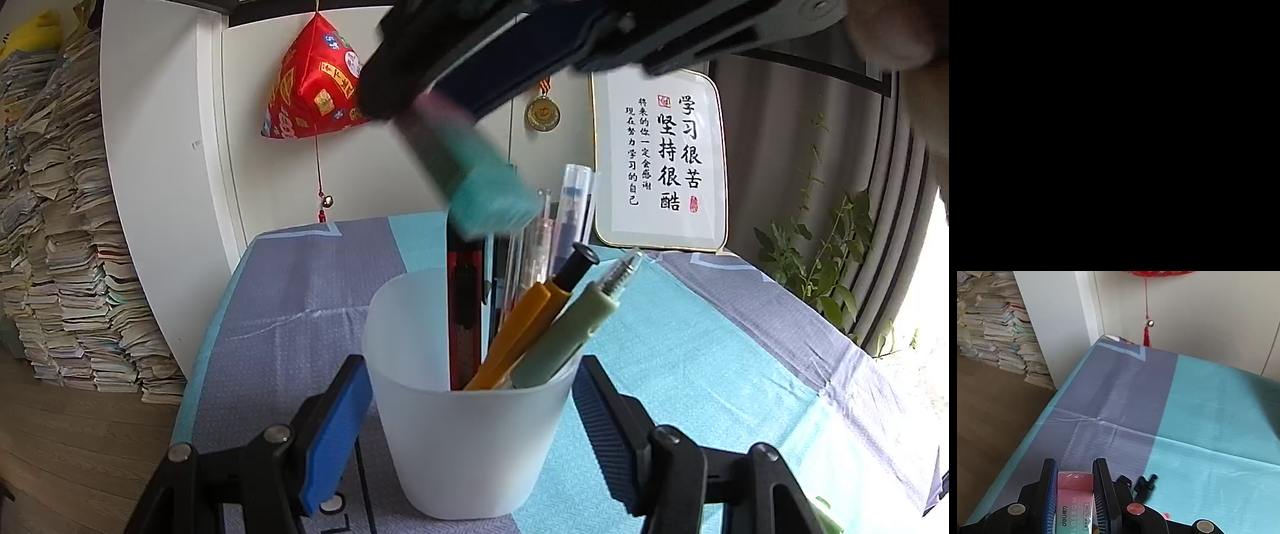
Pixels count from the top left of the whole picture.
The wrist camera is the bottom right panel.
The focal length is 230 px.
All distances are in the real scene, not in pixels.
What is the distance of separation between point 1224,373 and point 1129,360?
0.595 ft

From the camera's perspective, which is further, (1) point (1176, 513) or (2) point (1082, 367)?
(2) point (1082, 367)

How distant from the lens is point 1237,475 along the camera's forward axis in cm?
27.4

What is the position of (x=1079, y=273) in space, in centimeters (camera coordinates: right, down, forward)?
(-9.2, -35.2, 55.1)

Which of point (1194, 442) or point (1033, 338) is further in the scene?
point (1033, 338)

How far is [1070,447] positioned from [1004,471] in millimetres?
103

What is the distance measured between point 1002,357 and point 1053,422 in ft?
3.381

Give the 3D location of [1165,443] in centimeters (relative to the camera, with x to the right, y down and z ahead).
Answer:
(6.6, 5.5, 31.4)

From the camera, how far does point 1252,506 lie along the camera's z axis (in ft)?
0.799

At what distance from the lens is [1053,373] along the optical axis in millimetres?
931

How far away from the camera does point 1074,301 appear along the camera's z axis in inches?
23.87

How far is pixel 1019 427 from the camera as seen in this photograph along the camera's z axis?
97.3 cm

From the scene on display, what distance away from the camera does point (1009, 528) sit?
0.063 m

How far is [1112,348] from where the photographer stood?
0.455 meters

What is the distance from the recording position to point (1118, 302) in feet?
2.068

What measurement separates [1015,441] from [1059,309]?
599 millimetres

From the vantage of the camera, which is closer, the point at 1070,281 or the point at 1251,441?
the point at 1251,441

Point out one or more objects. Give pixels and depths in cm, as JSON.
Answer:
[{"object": "pink-and-teal eraser", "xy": [1074, 519], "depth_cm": 10.8}]
